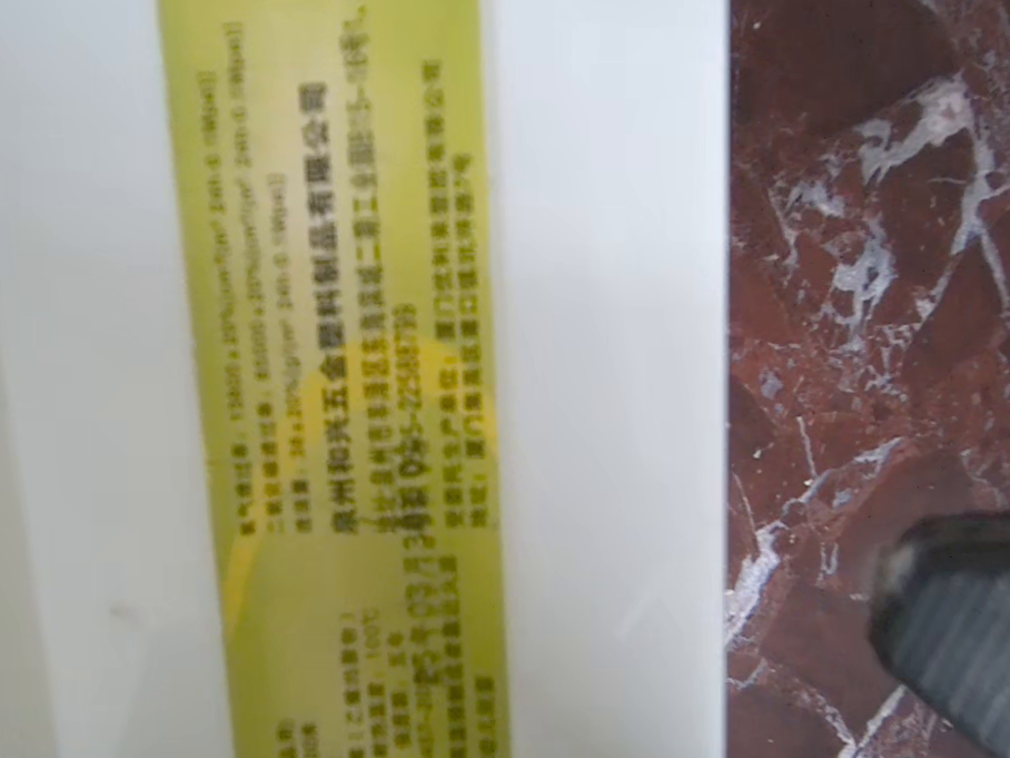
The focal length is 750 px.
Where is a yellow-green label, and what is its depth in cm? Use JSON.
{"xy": [318, 16], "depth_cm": 6.8}
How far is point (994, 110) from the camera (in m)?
0.25
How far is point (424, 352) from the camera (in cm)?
7.3
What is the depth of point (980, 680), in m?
0.09
